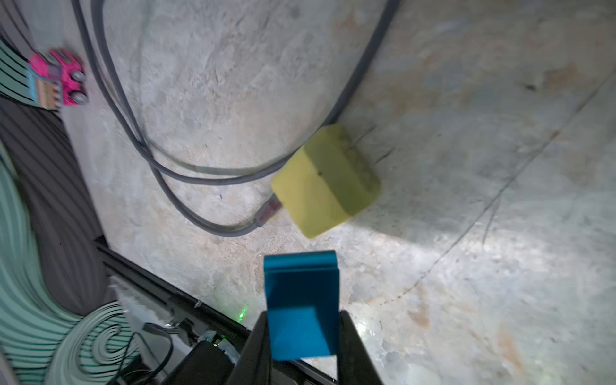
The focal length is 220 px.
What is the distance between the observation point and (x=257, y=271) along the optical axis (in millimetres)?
194

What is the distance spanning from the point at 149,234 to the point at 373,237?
280mm

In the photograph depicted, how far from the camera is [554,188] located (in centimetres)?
8.6

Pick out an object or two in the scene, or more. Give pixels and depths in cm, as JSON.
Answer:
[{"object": "yellow charger", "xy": [327, 179], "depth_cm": 10.0}]

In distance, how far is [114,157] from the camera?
10.04 inches

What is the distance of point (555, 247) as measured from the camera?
9.2 centimetres

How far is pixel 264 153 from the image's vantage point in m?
0.147

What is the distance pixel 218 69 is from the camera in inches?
5.69

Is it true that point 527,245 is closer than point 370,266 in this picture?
Yes

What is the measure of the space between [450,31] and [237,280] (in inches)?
8.90

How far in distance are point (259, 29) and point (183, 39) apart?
0.066 meters

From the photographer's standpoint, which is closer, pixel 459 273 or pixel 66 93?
pixel 459 273

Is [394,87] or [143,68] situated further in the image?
[143,68]

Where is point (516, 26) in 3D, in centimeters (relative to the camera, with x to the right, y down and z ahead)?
(7.6, -5.7, 7.8)

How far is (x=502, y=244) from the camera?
10.0 cm

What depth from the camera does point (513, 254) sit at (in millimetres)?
99

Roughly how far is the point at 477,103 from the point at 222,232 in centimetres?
18.7

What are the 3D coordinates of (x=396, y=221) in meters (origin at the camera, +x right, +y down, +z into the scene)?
(0.052, 0.013, 0.120)
